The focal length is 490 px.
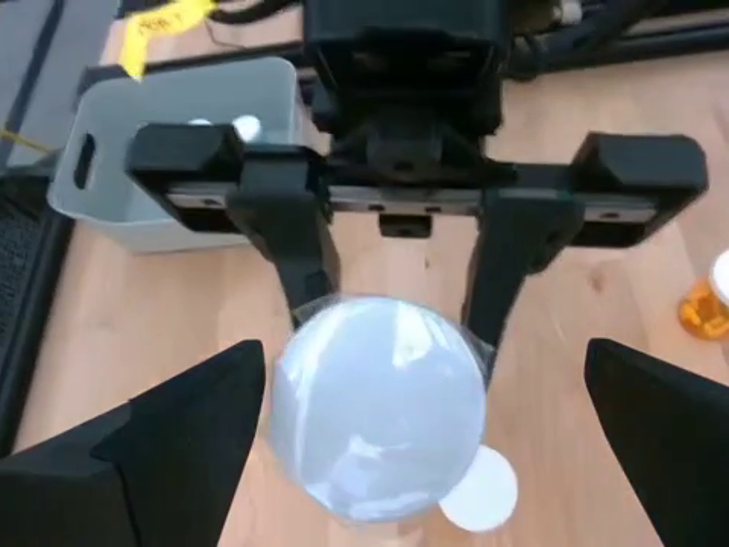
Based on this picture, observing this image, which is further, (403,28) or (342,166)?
(342,166)

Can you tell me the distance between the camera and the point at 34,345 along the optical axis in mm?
422

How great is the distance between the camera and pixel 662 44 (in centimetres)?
43.7

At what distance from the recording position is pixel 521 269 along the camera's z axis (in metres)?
0.149

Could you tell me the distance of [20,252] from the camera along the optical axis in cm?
83.8

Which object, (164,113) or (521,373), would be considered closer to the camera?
(521,373)

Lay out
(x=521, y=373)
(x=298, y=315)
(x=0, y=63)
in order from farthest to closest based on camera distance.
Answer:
(x=0, y=63) > (x=521, y=373) > (x=298, y=315)

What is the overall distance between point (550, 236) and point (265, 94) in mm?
355

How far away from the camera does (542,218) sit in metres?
0.142

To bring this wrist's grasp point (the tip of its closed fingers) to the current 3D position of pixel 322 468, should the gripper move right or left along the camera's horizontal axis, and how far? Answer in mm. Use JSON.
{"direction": "left", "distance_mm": 23}

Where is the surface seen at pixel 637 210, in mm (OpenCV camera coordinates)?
(89, -21, 156)

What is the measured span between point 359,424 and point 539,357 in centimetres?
28.6

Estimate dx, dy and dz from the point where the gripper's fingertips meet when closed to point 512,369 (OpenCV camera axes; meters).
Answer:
(0.093, 0.050, 0.243)

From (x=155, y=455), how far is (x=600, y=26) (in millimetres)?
491

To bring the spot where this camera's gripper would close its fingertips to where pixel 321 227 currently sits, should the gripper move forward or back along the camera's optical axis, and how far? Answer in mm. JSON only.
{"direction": "forward", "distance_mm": 48}

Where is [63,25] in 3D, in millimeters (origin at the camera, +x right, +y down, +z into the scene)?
(-1246, -1028, 2078)

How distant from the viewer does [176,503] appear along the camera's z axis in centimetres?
7.2

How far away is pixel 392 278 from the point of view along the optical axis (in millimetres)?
399

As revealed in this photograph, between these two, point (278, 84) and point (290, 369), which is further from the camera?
point (278, 84)

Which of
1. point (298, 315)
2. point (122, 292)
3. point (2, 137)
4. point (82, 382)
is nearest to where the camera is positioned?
point (298, 315)

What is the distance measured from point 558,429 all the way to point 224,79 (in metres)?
0.387

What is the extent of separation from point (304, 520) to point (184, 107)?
0.365 metres

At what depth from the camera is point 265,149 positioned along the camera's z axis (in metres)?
0.161

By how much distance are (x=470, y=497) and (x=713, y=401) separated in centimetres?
21.7

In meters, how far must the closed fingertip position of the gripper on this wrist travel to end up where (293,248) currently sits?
0.068

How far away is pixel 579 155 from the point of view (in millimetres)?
154

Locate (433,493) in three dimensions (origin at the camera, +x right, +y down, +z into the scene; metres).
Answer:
(0.014, 0.044, 0.097)
